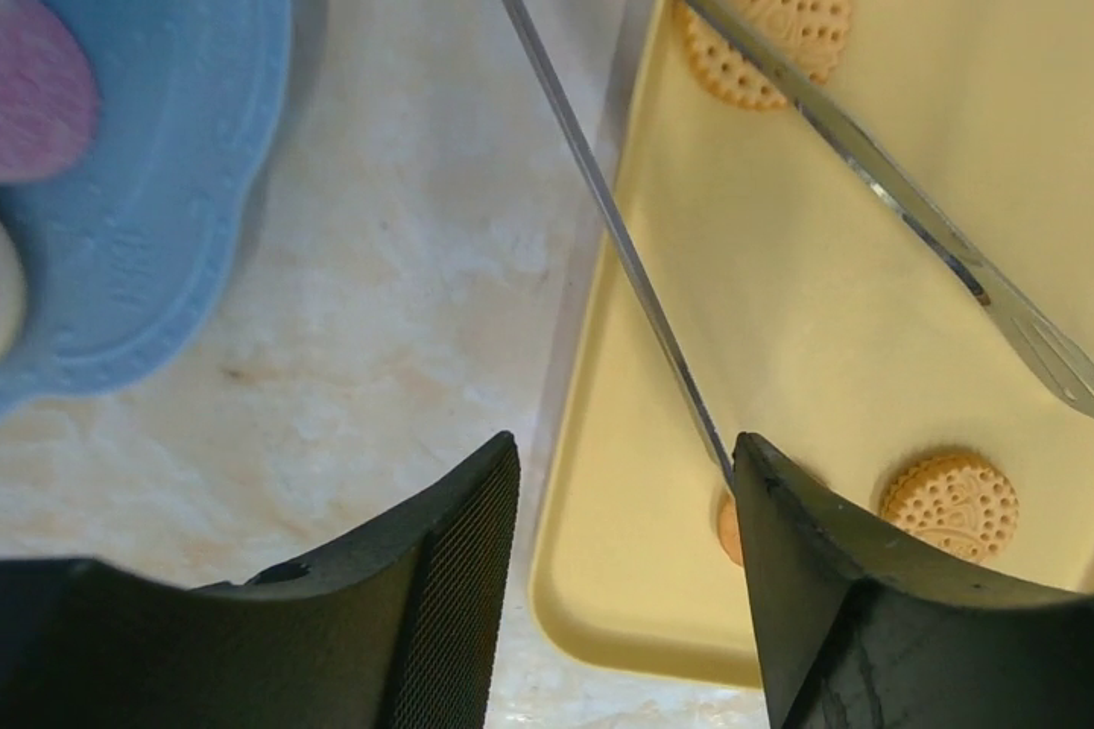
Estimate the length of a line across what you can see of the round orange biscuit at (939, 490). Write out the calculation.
Physical span ≈ 4.8 cm
Endpoints: (898, 470), (1016, 529)
Span in pixels = √((1016 − 898)² + (529 − 470)²) = 132 px
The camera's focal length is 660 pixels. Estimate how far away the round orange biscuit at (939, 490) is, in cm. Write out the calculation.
Depth = focal length × physical span / span in pixels = 660 × 4.8 / 132 = 24.0 cm
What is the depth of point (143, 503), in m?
0.228
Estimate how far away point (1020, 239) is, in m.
0.214
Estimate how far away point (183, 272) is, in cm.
18.9
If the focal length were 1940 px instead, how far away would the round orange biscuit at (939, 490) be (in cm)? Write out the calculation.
Depth = focal length × physical span / span in pixels = 1940 × 4.8 / 132 = 70.5 cm
